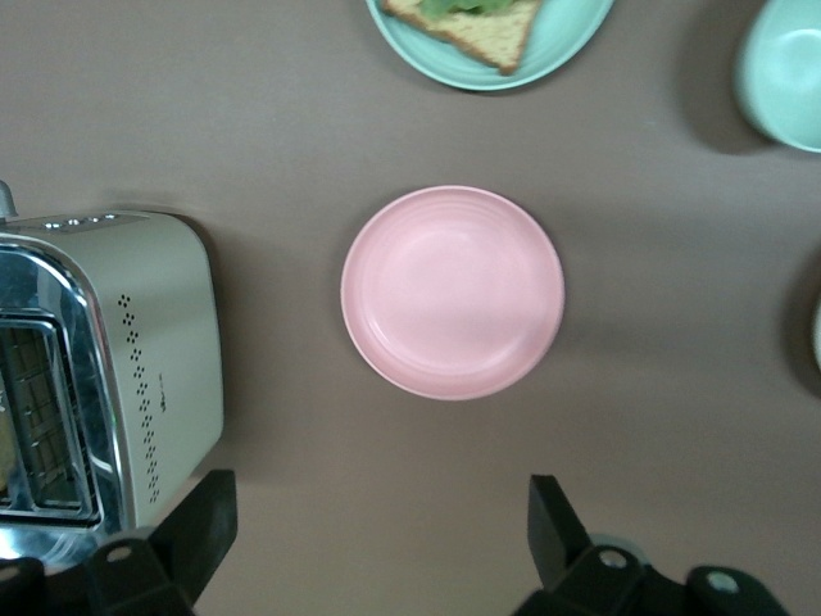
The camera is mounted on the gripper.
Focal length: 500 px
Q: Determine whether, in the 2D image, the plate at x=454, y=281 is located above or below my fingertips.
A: above
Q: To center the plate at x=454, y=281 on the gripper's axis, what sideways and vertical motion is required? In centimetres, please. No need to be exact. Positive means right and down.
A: 5, -7
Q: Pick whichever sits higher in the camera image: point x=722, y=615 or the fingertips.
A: the fingertips
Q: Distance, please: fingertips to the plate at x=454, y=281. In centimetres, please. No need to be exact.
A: 32
